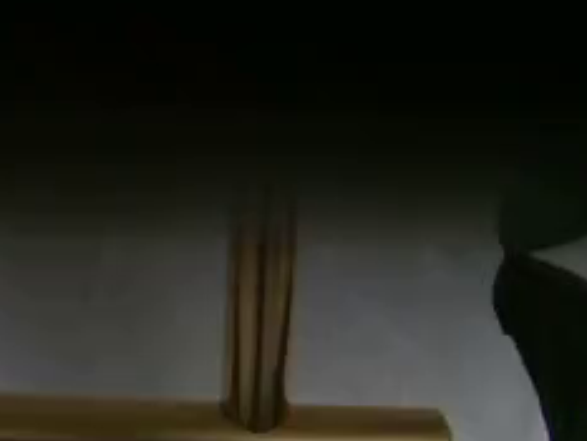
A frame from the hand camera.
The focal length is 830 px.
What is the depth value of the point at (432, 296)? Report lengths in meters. 0.556 m
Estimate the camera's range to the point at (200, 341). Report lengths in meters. 0.534 m
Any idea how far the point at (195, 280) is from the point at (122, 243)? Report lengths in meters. 0.053 m
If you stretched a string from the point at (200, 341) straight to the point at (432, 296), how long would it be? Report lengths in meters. 0.152 m
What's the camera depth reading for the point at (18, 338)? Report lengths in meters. 0.502 m
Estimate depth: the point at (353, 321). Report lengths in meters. 0.547 m
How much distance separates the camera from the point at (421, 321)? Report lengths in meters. 0.556 m
